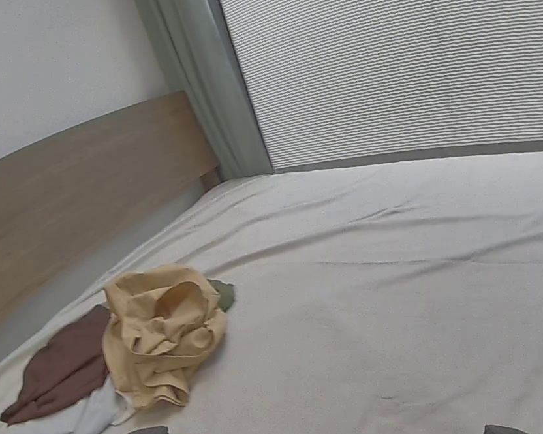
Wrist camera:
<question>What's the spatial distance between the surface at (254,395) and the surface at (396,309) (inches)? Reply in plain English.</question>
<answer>The real-world distance between the surface at (254,395) and the surface at (396,309) is approximately 10.4 inches.</answer>
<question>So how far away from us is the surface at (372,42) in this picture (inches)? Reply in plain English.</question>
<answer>From the lens, the surface at (372,42) is about 47.8 inches away.</answer>
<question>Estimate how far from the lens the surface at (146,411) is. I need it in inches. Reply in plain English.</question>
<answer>In camera coordinates, the surface at (146,411) has a depth of 19.5 inches.</answer>
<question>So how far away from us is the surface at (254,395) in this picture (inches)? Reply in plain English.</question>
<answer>The camera sees the surface at (254,395) at a depth of 18.0 inches.</answer>
